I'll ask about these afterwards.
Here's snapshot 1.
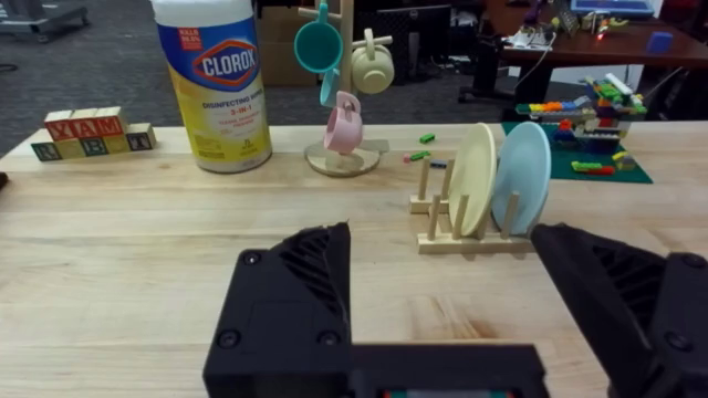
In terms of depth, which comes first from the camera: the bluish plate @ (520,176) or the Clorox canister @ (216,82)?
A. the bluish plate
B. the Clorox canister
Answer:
A.
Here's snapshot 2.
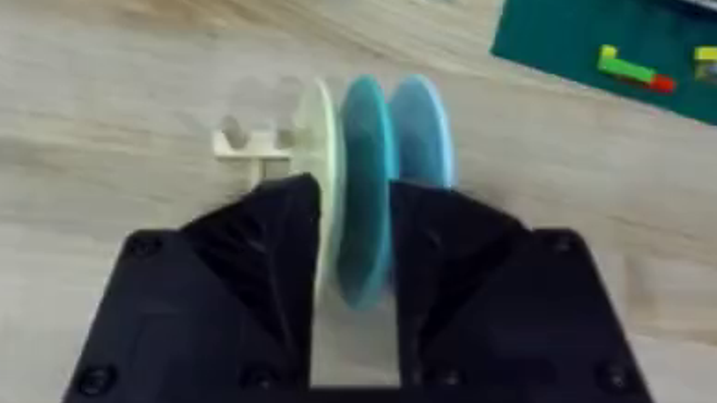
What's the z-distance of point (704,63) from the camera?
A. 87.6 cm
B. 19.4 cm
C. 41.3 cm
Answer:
C.
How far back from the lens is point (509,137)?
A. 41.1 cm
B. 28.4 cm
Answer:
A.
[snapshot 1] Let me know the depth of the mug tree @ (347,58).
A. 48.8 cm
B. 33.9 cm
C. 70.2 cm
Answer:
A.
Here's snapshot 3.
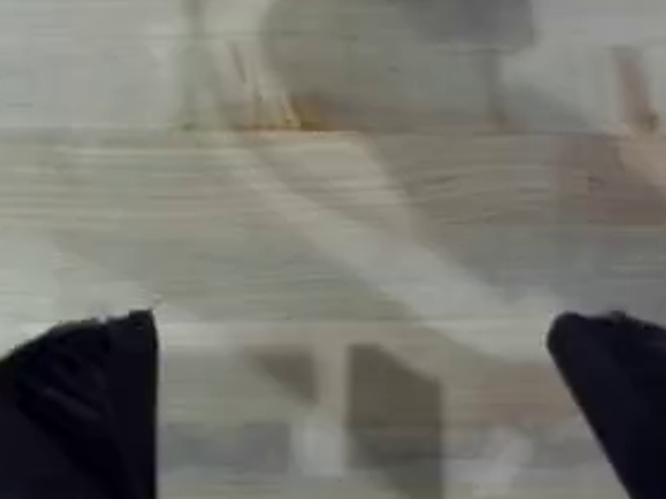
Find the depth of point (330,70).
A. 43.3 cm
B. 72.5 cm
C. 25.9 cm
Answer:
A.
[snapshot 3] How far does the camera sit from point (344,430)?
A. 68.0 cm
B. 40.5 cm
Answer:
B.
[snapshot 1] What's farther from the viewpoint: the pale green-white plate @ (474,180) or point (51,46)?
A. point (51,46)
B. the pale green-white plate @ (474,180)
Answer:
A.
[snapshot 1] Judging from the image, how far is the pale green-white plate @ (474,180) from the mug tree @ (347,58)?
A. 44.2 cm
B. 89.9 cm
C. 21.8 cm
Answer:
C.
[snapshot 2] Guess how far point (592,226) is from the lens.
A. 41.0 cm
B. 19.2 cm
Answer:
A.
